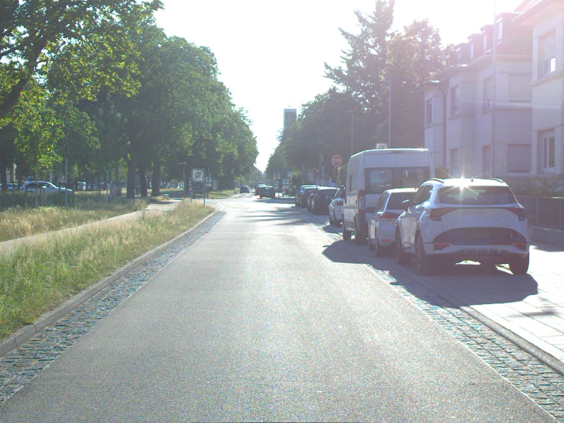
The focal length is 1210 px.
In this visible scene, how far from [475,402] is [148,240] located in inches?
730

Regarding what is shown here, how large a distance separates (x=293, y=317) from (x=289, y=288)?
368cm

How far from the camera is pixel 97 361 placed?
10.5 metres

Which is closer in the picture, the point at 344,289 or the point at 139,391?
the point at 139,391

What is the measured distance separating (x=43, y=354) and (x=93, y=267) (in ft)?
23.2

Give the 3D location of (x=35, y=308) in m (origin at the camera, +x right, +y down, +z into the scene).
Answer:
(-2.71, 1.05, 13.26)

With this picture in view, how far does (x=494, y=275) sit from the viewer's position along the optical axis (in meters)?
20.6

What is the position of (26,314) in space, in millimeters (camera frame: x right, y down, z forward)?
(-2713, 1091, 12824)

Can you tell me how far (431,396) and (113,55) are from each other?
26.7 meters

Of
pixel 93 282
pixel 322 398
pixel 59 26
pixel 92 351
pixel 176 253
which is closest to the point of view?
pixel 322 398

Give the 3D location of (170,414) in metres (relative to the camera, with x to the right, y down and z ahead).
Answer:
(-0.74, 1.33, 7.94)

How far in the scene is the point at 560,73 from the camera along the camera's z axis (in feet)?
127

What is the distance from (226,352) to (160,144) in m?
64.7

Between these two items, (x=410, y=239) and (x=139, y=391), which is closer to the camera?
(x=139, y=391)

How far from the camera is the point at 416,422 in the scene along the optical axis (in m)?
8.05

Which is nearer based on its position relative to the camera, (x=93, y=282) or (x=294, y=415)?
(x=294, y=415)

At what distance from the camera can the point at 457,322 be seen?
1397 cm

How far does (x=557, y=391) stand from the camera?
9491 mm

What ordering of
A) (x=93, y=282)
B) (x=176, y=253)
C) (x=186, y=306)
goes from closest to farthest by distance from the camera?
(x=186, y=306)
(x=93, y=282)
(x=176, y=253)

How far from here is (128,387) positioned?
913cm

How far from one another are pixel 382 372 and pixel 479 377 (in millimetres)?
803

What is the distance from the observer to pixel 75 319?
14.2 metres

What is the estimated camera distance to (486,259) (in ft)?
66.1
